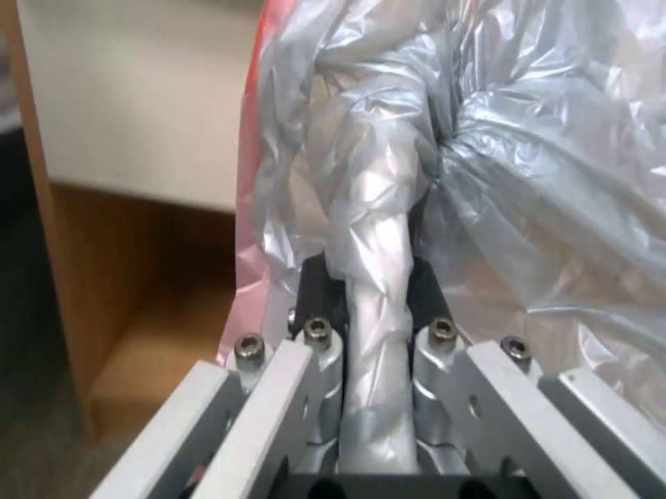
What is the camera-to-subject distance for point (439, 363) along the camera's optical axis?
9.3 cm

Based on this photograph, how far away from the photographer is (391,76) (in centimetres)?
12.5

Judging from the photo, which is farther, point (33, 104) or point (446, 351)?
point (33, 104)

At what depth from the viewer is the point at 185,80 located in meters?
0.257

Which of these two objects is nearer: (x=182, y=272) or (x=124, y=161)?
(x=124, y=161)

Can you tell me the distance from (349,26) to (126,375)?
41.7 centimetres

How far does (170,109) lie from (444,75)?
219mm

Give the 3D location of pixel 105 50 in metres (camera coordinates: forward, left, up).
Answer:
(0.246, 0.167, 0.108)

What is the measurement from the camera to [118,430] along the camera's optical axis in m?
0.416

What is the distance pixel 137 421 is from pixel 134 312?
11.8 centimetres

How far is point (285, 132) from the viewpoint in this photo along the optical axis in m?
0.137

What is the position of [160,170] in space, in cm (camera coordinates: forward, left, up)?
(28.3, 14.6, 4.8)

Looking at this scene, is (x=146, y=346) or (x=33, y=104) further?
(x=146, y=346)

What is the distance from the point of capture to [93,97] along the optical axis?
258 millimetres

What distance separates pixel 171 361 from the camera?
431 millimetres

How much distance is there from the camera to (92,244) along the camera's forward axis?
1.226 ft

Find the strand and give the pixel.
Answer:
[378, 361]

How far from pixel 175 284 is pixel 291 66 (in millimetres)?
469
